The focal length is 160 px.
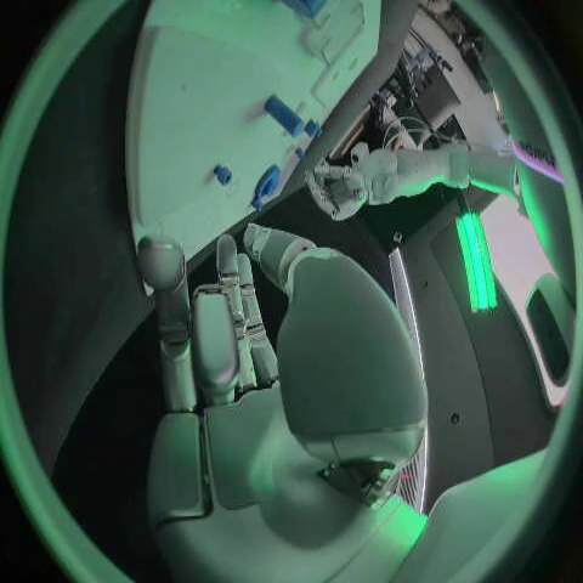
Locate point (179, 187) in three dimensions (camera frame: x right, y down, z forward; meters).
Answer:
(-0.092, -0.070, 0.110)

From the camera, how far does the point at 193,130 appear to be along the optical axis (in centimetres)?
8.4

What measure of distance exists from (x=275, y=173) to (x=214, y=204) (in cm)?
14.0

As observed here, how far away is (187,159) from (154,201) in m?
0.036

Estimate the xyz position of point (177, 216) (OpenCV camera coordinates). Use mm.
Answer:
(-110, -59, 135)

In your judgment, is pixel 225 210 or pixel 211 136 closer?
pixel 211 136

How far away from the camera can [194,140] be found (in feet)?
0.299

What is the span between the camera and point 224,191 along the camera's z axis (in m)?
0.186

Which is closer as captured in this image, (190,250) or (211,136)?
(211,136)

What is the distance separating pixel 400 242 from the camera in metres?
2.814

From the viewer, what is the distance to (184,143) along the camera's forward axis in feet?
0.278

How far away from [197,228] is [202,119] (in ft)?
0.411

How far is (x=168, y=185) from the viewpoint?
0.318 feet

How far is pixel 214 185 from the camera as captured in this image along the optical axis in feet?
0.514

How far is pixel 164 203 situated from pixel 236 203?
6.04 inches

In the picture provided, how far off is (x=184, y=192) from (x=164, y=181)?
0.096ft

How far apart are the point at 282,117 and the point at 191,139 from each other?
83mm

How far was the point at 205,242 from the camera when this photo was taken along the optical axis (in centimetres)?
24.4

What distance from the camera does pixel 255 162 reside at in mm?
201

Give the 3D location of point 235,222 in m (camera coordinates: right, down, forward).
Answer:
(-0.107, -0.109, 0.307)
